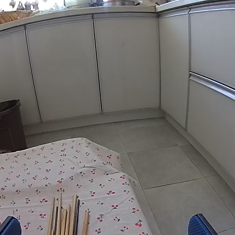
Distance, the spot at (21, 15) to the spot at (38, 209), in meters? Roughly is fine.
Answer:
Best guess: 1.26 meters.
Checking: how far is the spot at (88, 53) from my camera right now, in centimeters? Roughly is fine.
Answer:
It's roughly 123 centimeters from the lens.
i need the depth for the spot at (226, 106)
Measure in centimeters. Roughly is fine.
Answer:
Somewhere near 73 centimeters.
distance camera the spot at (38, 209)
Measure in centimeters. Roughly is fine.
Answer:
Approximately 39 centimeters.
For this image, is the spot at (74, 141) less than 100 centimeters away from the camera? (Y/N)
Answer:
Y
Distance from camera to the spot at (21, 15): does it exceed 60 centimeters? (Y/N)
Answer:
Y
